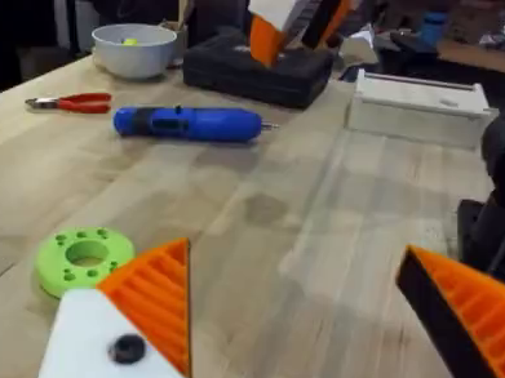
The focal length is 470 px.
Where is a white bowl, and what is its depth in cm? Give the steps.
Position in the image: (134, 62)
Edges: (94, 50), (172, 50)
Size in the image = 172 - 94 = 78 px
True size ~ 13.6 cm
Depth = focal length * true size / size in the image = 470 * 13.6 / 78 = 81.9 cm
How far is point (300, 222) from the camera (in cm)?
51.3
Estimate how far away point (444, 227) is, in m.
0.519
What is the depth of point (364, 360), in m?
0.364
